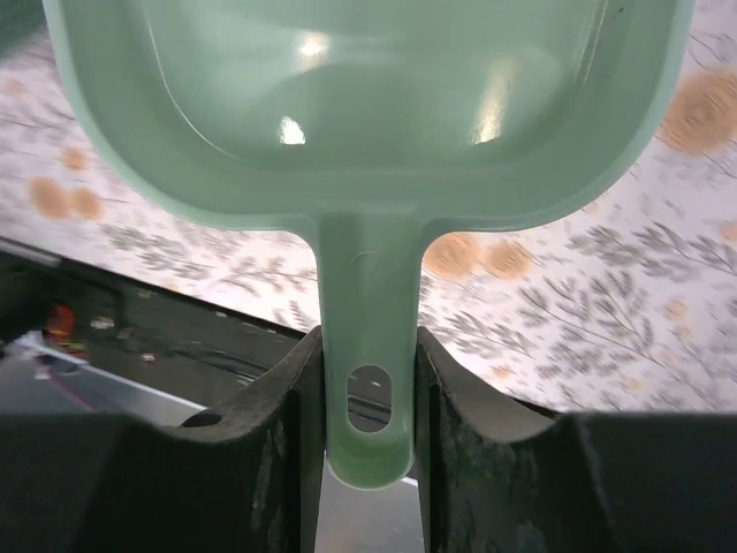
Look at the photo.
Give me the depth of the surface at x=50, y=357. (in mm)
494 millimeters.

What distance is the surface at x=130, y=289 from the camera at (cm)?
42.4 centimeters.

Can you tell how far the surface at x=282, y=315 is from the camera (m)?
0.393 meters.

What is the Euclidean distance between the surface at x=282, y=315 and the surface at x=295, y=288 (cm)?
3.1 centimeters.

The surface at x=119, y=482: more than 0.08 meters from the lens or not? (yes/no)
No.

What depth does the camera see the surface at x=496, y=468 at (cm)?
5.2 centimeters.

